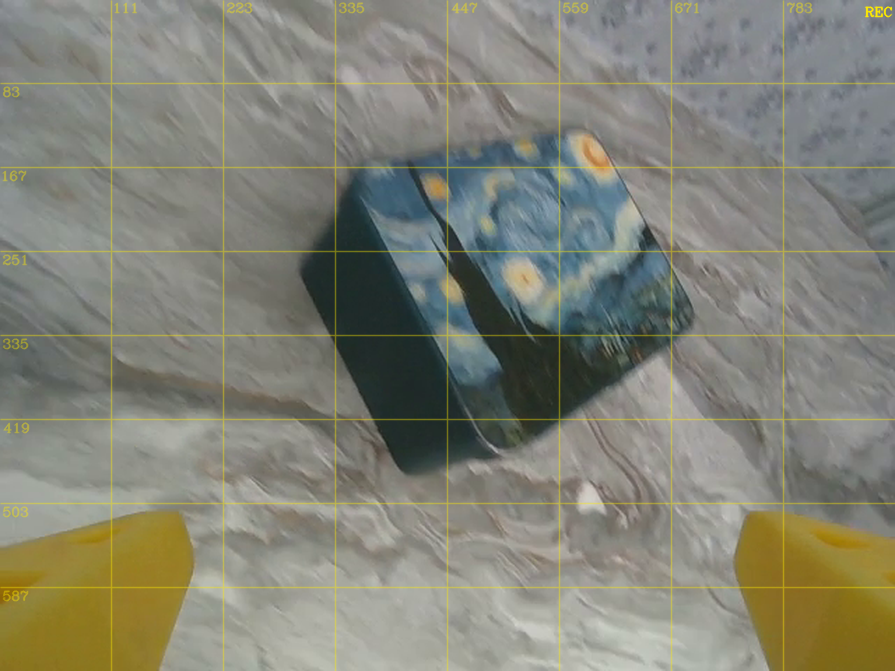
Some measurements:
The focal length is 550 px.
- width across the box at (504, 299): 128 millimetres.
